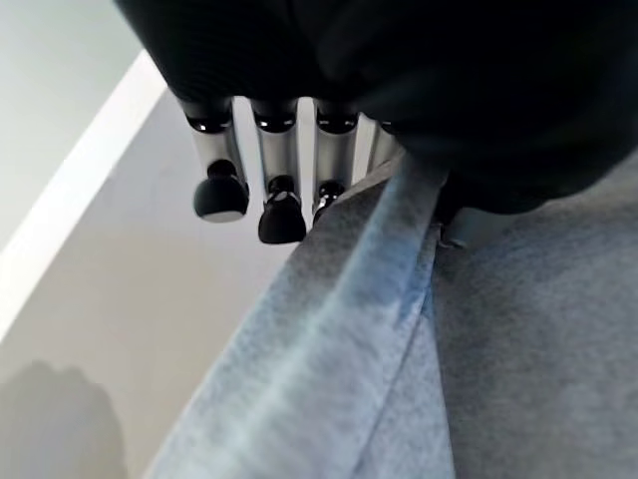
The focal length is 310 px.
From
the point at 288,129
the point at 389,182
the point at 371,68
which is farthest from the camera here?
the point at 288,129

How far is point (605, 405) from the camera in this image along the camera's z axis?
82 millimetres

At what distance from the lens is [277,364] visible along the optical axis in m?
0.063

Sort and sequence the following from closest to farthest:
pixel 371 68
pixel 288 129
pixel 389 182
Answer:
pixel 371 68 → pixel 389 182 → pixel 288 129

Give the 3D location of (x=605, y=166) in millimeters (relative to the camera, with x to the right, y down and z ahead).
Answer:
(54, -18, 61)

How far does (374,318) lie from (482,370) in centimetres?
5.3

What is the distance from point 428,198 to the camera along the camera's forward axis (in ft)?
0.252

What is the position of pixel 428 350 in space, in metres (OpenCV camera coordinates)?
(0.026, 0.024, 0.080)

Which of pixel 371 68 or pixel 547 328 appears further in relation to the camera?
pixel 547 328

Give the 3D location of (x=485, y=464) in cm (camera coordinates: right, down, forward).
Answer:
(4.5, 5.8, 8.8)

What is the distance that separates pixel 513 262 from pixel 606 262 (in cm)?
2.6

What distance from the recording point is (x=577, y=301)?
0.092 m

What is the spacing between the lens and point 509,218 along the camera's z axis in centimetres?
8.5

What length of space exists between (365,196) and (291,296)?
35 millimetres

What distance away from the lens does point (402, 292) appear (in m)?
0.070

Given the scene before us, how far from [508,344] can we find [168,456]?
0.309 feet

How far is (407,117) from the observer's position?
0.062 metres

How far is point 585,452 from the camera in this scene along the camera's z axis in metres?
0.081

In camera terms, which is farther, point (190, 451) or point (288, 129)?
point (288, 129)

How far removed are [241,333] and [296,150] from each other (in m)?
0.082

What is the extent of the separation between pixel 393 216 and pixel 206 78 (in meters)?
0.054

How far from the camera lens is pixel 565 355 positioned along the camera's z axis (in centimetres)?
8.8

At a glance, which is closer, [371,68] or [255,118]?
[371,68]
